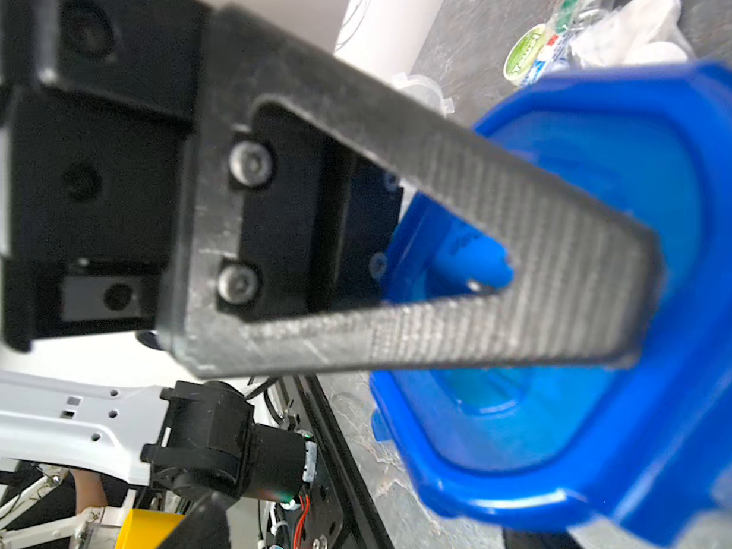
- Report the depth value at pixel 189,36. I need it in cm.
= 7.2
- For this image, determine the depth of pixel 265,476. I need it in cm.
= 36.0
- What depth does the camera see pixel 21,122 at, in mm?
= 64
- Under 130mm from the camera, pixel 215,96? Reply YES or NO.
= YES
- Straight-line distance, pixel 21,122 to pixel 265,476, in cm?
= 35.6
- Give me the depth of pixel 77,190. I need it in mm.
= 72
